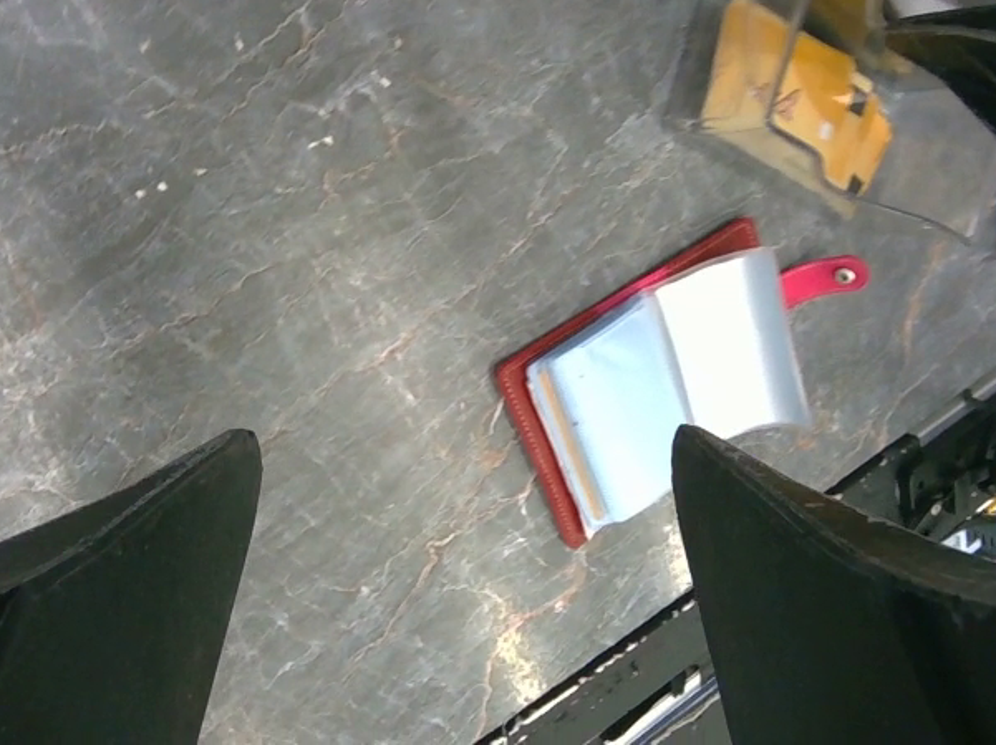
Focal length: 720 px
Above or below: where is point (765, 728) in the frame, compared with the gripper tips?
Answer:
below
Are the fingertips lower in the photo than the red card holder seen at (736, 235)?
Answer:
yes
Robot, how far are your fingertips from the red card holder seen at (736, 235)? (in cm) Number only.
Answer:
25.8
